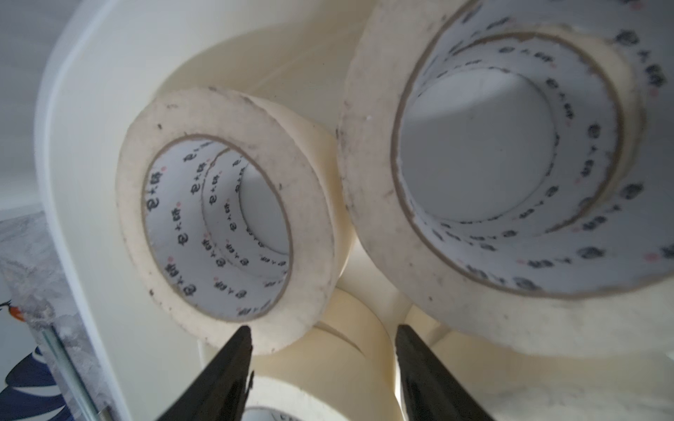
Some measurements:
> hmm, the roll at <237, 230>... left of my hand or right?
A) left B) right
A
> How much more must the gripper move forward for its fingers to be level with the roll at <237, 230>?
A) 0.041 metres B) 0.082 metres C) 0.324 metres D) 0.163 metres
B
